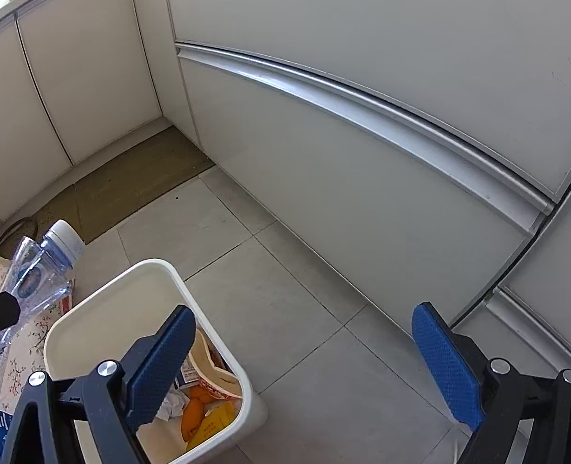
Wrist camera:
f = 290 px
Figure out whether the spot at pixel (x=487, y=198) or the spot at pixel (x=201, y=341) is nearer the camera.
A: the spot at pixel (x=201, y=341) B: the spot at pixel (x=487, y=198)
B: the spot at pixel (x=487, y=198)
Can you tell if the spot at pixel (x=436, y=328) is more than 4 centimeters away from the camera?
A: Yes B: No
A: Yes
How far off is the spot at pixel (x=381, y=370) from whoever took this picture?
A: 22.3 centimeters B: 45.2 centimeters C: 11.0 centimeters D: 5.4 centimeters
B: 45.2 centimeters
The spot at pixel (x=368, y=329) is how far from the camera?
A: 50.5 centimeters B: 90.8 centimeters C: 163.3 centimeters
A: 50.5 centimeters
